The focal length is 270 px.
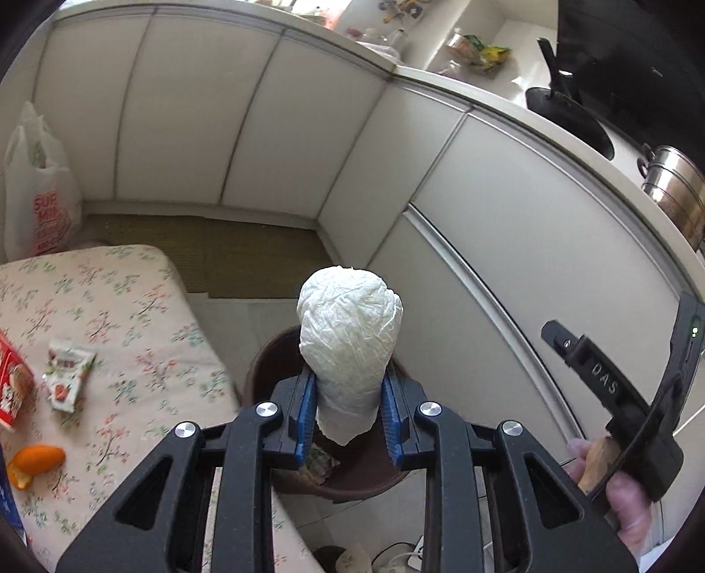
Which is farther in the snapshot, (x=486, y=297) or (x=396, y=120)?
(x=396, y=120)

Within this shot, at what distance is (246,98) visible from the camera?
0.62m

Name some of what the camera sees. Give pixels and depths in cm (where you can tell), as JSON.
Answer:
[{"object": "white shopping bag", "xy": [37, 185]}, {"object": "strawberry wrapper", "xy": [66, 375]}, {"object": "brown bin", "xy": [282, 352], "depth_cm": 37.3}, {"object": "floral worktop", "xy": [146, 318], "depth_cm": 30.0}, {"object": "crumpled paper wad", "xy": [350, 334], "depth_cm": 9.7}, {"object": "cabinets", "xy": [247, 123], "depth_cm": 68.0}]

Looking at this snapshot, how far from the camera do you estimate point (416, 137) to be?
65.3 cm

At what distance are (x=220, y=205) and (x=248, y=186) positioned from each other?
12.5 centimetres

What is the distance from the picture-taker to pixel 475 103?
0.49 m

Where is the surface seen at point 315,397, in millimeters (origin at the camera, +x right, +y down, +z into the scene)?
(-13, 42, 101)

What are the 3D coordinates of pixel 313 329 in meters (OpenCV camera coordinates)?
(-0.013, 0.014, 0.101)

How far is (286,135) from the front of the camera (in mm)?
768

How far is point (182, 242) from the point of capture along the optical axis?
766 mm

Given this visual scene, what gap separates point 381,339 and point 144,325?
0.35m

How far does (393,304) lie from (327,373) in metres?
0.04

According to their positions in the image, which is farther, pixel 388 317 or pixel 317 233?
pixel 317 233

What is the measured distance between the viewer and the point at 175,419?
0.24 meters

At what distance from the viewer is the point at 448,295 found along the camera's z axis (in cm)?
58.9

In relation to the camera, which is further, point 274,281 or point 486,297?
point 274,281

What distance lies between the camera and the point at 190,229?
32.34 inches

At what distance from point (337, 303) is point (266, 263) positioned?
0.84 meters
